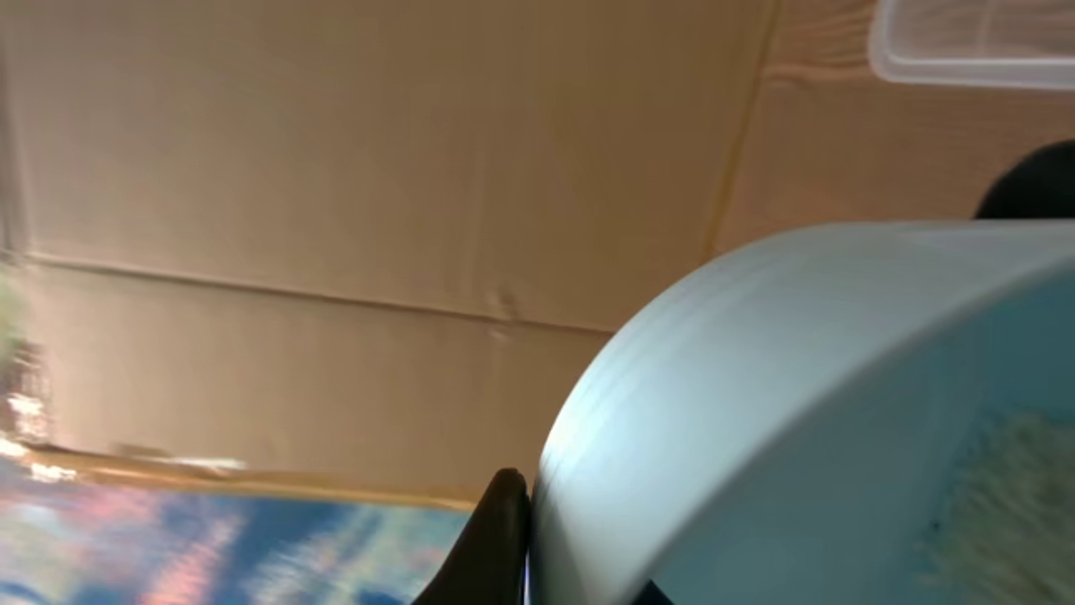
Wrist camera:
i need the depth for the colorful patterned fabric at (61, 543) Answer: roughly 556 mm
